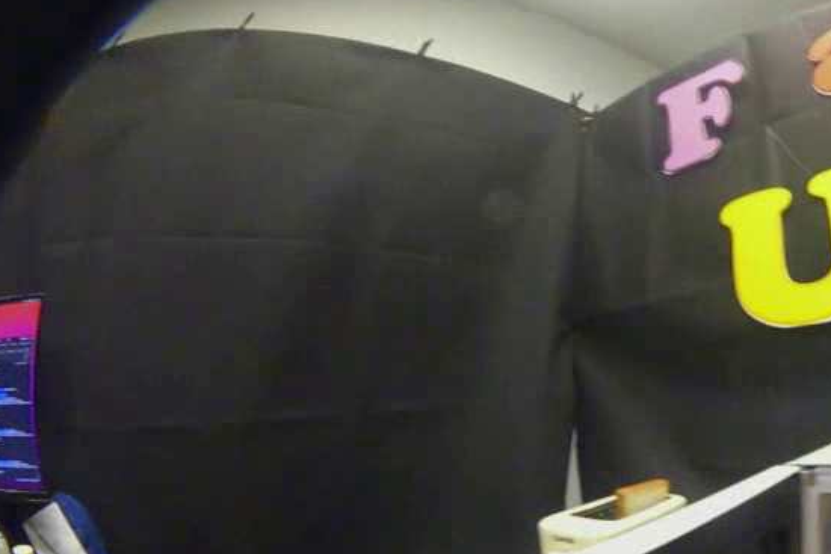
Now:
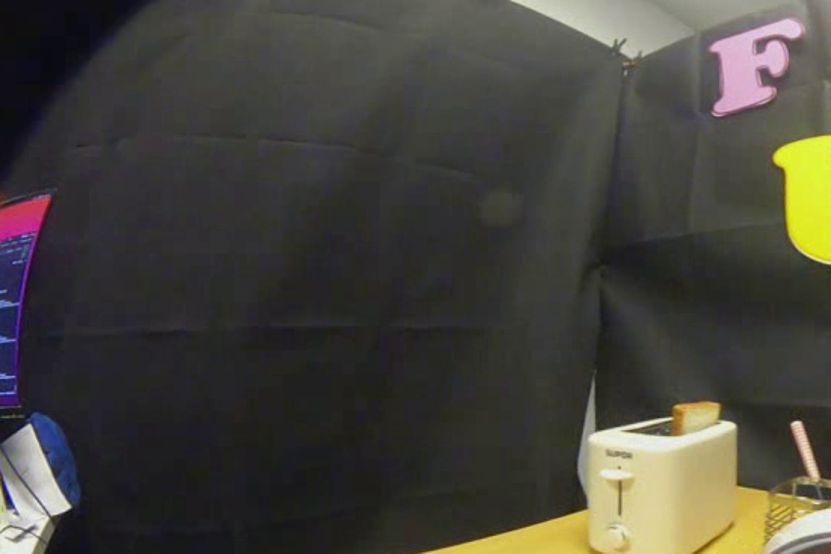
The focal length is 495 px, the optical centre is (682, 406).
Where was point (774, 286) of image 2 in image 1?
[733, 348]
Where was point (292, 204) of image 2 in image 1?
[269, 300]
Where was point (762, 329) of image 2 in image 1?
[721, 394]
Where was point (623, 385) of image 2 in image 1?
[600, 456]
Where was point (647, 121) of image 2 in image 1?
[605, 182]
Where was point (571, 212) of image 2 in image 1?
[537, 284]
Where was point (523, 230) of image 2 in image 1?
[491, 307]
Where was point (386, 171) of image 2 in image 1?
[353, 261]
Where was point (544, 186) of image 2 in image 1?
[508, 261]
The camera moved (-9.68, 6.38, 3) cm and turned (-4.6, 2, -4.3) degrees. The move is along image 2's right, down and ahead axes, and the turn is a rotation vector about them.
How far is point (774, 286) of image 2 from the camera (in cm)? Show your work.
Match in image 1: (733, 348)
Lens distortion: too large to triangulate
Depth ≈ 83.2 cm
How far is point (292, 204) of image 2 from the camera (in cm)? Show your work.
Match in image 1: (269, 300)
Lens distortion: too large to triangulate
Depth ≈ 58.2 cm
